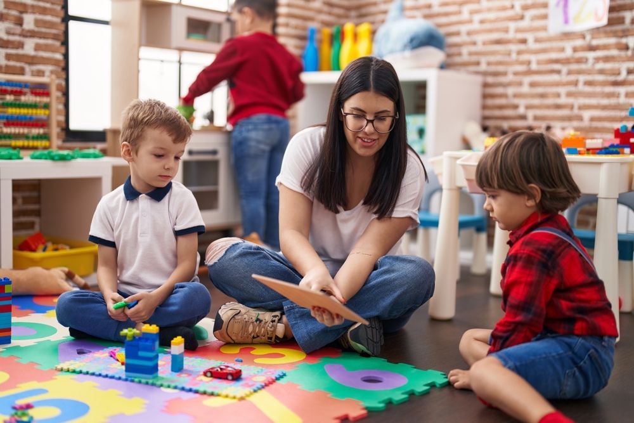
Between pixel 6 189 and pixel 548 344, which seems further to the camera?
pixel 6 189

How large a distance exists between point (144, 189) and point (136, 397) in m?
0.73

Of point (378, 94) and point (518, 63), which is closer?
point (378, 94)

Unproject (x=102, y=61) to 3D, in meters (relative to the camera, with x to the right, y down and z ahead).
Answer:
(-1.10, -0.77, 3.66)

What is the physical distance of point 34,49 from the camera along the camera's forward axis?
3277 millimetres

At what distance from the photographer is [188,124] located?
2100 millimetres

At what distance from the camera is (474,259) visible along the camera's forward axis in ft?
11.3

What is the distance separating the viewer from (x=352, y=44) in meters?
4.22

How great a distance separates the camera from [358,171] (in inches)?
84.4

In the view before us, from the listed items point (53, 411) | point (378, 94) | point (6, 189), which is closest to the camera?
point (53, 411)

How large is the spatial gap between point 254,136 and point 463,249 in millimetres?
1332

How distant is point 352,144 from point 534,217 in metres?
0.58

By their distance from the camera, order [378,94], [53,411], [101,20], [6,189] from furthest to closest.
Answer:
[101,20] → [6,189] → [378,94] → [53,411]

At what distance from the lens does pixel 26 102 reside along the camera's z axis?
3.08 metres

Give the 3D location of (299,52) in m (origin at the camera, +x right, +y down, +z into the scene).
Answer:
(-0.11, -0.99, 4.44)

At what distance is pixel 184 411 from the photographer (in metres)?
1.52

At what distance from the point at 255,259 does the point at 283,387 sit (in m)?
0.51

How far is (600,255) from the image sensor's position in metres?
2.20

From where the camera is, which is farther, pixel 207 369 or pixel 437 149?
pixel 437 149

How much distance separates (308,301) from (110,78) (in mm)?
2321

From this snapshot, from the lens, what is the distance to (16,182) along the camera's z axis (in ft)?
10.7

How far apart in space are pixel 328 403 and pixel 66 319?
875 mm

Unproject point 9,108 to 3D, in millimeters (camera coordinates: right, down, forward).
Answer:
(-1310, -441, 3039)
